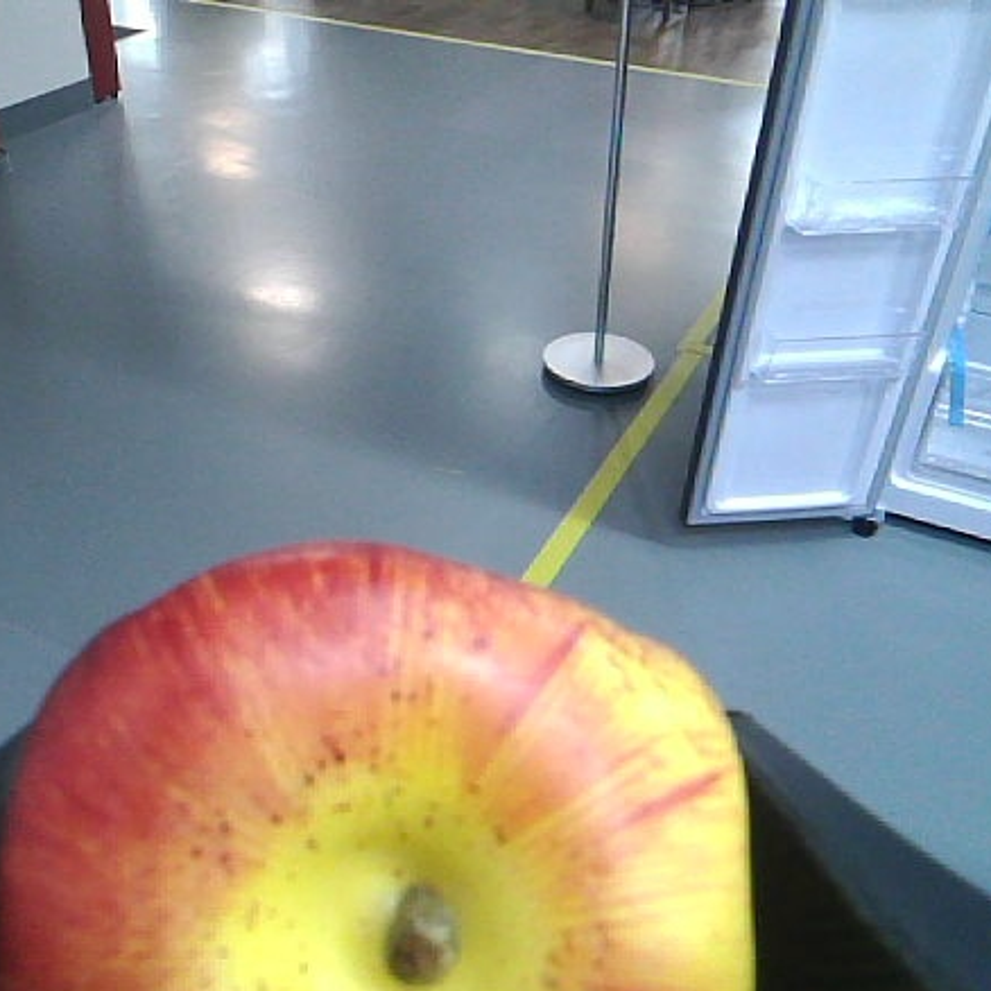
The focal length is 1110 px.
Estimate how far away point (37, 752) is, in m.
0.093
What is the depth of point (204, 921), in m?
0.085
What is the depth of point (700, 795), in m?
0.092
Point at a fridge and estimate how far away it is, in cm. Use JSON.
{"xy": [921, 349], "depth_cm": 194.8}
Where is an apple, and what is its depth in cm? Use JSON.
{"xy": [365, 815], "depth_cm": 8.9}
